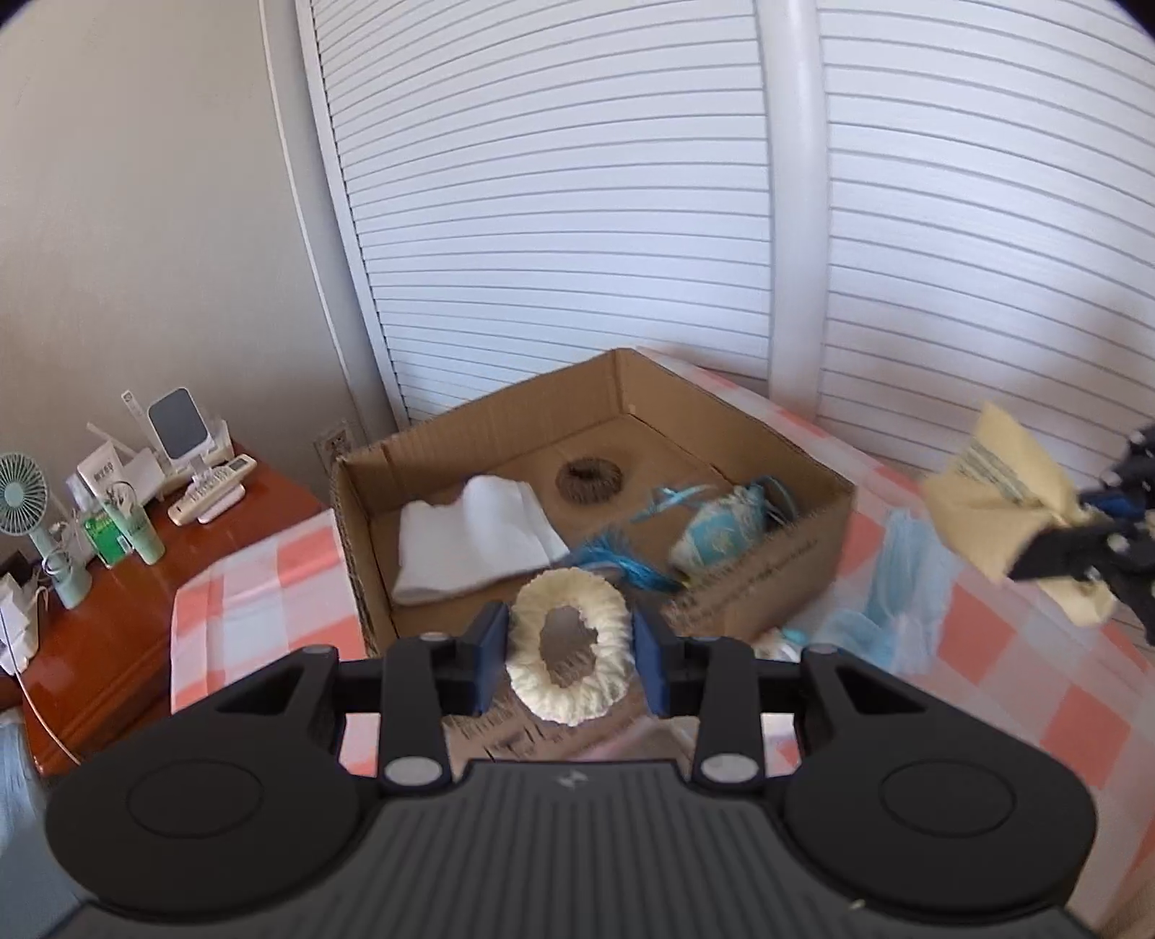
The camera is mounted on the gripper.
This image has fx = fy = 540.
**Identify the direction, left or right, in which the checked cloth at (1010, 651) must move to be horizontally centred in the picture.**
Left

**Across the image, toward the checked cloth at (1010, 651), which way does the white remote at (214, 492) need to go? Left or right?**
Right

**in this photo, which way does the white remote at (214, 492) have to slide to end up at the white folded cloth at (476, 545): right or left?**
Right

